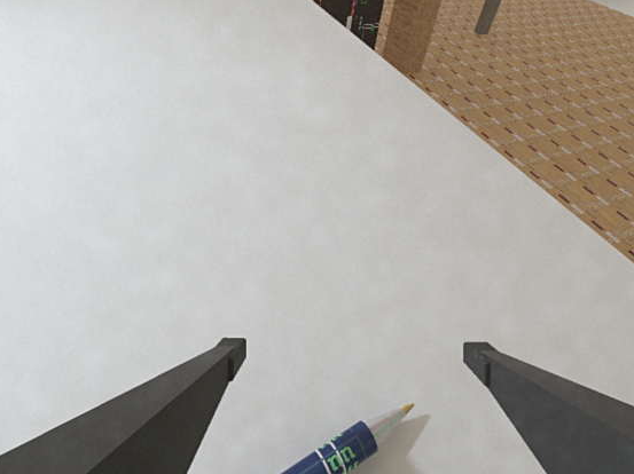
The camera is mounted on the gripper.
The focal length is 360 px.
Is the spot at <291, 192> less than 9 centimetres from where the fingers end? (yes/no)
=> no
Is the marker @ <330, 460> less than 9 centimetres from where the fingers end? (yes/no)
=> yes
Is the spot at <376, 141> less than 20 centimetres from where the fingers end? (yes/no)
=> no
